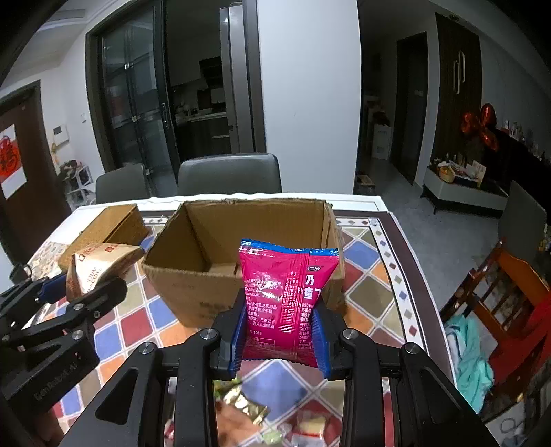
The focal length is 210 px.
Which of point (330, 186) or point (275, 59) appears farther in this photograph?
point (330, 186)

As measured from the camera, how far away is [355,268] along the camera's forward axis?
1.276 ft

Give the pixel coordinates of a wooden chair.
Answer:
(510, 296)

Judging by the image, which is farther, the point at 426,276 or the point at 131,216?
the point at 426,276

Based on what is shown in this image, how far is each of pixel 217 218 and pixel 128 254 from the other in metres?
0.212

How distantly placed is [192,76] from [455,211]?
4.181 m

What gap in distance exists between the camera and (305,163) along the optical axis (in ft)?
4.312

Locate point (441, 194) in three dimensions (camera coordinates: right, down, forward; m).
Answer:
(1.602, -0.419, 1.612)

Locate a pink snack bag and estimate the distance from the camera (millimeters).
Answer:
[286,292], 98 millimeters

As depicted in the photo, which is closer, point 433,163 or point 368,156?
point 433,163

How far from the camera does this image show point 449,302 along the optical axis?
390 millimetres

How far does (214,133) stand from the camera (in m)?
3.012

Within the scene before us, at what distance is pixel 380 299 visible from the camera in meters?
0.328

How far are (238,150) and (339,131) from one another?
784 mm

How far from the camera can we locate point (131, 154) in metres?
1.454

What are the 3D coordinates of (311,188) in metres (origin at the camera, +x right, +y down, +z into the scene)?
(0.224, -0.331, 1.428)

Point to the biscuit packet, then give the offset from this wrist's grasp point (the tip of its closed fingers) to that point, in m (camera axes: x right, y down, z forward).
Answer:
(100, 265), offset (-0.124, -0.017, -0.022)

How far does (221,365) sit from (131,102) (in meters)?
1.925

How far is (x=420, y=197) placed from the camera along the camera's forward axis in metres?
2.058

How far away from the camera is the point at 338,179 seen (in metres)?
1.363
